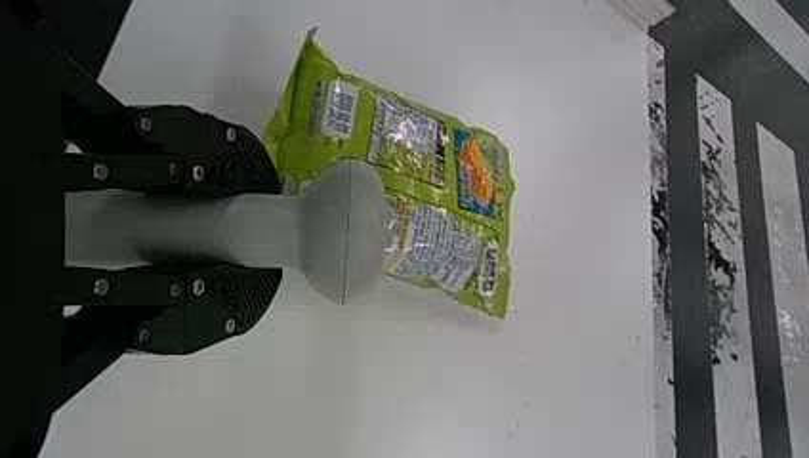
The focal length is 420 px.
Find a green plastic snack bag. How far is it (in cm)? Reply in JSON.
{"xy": [340, 119], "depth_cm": 27.5}
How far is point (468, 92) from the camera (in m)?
0.425
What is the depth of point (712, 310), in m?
2.038
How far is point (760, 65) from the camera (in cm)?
294.8
